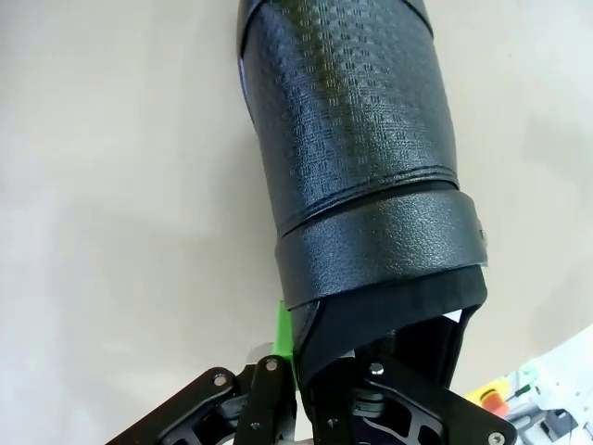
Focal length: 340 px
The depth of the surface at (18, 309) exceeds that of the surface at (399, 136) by 12.0 cm.
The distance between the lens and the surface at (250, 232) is 19.8 cm.
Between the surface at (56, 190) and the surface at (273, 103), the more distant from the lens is the surface at (56, 190).
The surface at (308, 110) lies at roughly 9.5 cm from the camera.
